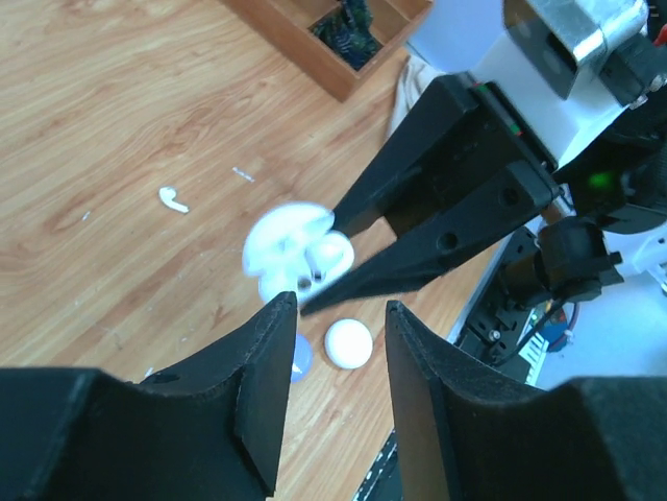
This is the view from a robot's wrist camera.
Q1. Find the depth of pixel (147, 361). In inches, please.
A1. 13.5 in.

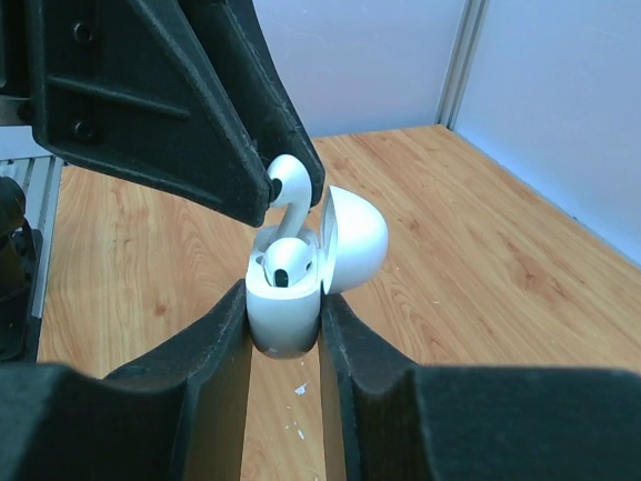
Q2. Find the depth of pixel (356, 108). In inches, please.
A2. 32.8 in.

